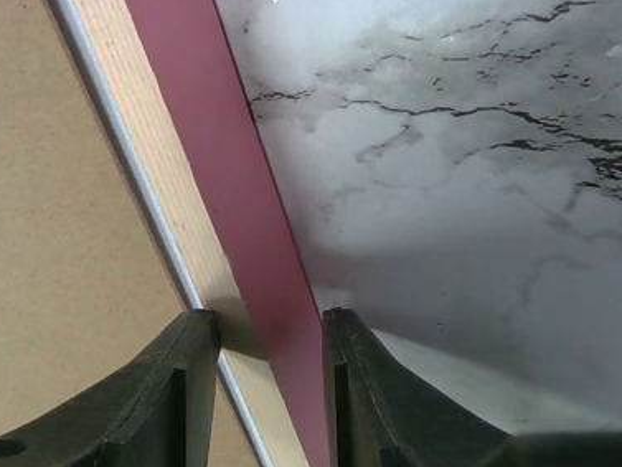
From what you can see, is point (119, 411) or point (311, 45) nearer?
point (119, 411)

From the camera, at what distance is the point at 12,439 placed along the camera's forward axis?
74 mm

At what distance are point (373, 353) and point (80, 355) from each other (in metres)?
0.130

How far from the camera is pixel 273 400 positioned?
0.530ft

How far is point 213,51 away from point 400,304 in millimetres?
67

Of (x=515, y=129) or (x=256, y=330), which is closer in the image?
(x=515, y=129)

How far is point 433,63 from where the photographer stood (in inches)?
4.22

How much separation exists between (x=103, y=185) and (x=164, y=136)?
0.041 metres

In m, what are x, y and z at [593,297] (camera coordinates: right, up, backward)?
(0.050, -0.011, -0.115)

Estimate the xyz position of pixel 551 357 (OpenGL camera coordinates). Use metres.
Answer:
(0.047, -0.024, -0.128)

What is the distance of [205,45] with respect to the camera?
12.7 cm

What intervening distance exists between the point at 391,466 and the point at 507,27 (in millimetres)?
67

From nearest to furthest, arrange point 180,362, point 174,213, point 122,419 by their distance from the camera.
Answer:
point 122,419 → point 180,362 → point 174,213

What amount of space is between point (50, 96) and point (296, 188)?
6.5 cm

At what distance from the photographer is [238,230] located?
14.0cm

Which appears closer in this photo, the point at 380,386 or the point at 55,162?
the point at 380,386

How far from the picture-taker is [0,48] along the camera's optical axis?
0.497 ft

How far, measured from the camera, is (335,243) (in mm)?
144

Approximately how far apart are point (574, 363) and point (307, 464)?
0.256ft

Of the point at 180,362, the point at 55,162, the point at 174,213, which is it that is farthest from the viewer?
the point at 55,162

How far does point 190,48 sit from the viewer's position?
0.412 ft

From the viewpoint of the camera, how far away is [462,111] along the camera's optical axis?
10.9cm

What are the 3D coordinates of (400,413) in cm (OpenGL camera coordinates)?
(1.2, -2.3, -8.4)
